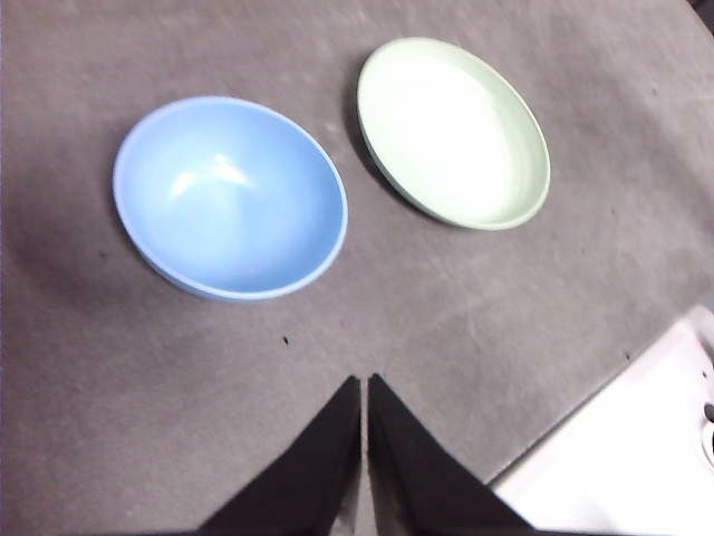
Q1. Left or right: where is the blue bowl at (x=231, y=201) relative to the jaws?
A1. left

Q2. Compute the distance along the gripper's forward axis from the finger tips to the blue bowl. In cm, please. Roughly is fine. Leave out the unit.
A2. 24

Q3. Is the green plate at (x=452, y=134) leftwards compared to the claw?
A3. No.

